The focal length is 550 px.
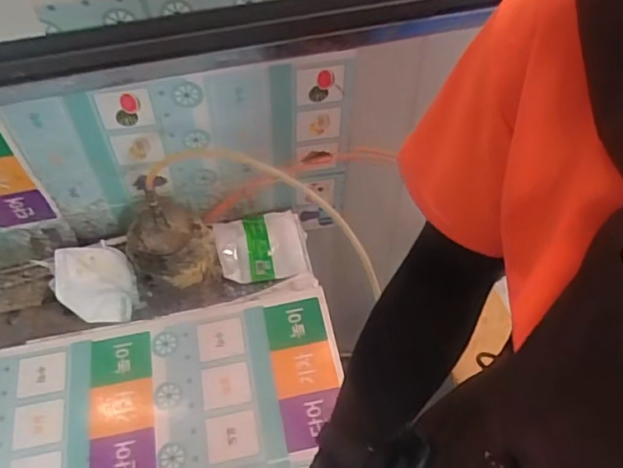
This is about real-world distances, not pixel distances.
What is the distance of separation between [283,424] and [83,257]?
0.401m

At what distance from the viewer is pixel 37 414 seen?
75.6cm

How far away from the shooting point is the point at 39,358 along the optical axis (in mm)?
802

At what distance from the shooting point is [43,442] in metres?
0.736

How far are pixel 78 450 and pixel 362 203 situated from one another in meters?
0.617

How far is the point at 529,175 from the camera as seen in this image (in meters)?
0.301

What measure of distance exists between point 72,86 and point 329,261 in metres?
0.575

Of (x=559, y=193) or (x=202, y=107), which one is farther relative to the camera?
(x=202, y=107)

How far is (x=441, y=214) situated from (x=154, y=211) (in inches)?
18.26

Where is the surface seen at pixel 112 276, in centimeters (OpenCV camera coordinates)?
(-30.8, 6.5, 84.4)

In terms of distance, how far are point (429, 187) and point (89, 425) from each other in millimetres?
606

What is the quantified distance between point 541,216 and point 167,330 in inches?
25.50

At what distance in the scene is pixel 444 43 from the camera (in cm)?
77.2

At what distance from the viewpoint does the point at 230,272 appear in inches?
34.67

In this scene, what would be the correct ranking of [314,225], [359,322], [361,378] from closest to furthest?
[361,378], [314,225], [359,322]

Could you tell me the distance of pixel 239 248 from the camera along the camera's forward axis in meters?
0.905

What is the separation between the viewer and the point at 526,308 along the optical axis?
351mm

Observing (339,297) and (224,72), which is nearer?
(224,72)

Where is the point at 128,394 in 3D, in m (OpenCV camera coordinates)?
(-0.261, 0.229, 0.776)

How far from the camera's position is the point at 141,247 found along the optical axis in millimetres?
778

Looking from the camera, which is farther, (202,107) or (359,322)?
(359,322)

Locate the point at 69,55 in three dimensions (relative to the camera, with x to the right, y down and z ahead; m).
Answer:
(-0.286, -0.211, 0.645)

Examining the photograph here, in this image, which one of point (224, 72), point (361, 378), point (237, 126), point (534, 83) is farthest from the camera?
point (237, 126)
